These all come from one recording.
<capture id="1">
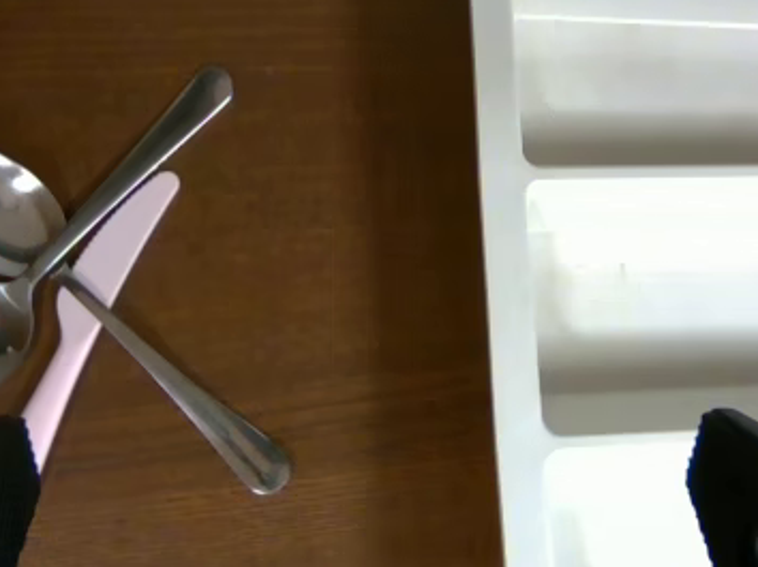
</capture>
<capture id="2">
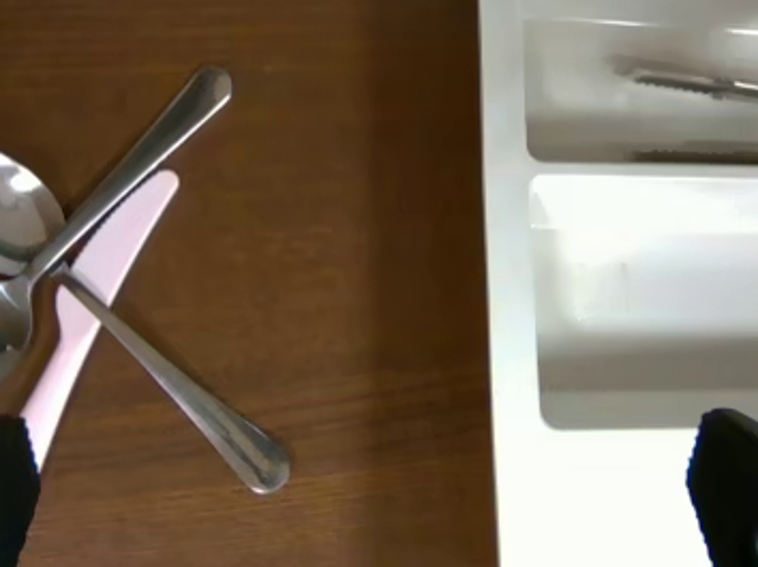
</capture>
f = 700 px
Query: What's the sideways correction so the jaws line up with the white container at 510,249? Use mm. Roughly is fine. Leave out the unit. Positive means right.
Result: +54
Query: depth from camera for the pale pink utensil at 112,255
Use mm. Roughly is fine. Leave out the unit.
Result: 292
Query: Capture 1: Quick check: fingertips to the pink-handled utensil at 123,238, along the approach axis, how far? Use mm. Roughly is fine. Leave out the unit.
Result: 187
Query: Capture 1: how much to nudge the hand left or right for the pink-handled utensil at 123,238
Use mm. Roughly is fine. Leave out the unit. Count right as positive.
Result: -104
